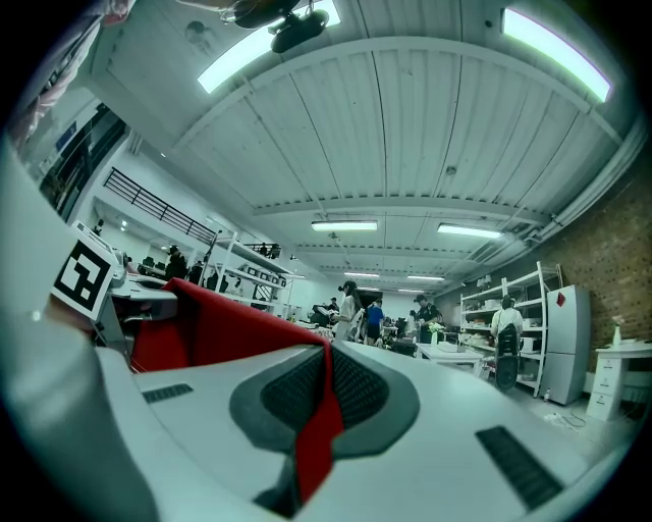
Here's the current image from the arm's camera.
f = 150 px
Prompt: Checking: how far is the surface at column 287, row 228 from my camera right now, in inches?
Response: Around 153.2in

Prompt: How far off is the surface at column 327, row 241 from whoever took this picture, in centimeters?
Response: Around 426.4cm

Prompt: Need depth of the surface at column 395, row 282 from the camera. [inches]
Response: Around 202.0in

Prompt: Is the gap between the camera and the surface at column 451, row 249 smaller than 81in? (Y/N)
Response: N

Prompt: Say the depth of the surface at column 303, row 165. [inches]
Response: Around 78.3in

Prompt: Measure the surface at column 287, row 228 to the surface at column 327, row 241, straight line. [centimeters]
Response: Around 113.4cm

